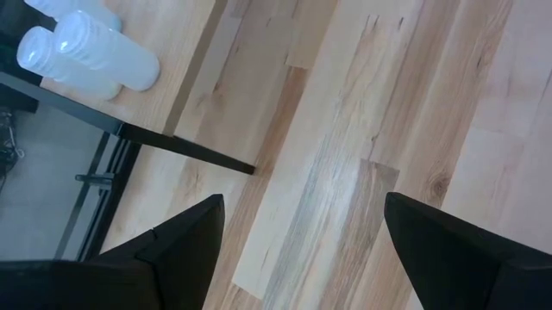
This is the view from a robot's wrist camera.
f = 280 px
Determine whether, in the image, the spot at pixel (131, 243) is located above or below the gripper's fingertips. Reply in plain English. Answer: In the image, the spot at pixel (131, 243) is below the gripper's fingertips.
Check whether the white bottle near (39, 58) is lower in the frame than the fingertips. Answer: No.
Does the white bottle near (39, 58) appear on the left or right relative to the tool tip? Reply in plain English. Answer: For the white bottle near (39, 58), it's left.
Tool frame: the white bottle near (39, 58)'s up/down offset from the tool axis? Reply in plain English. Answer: About 5.4 centimeters up.
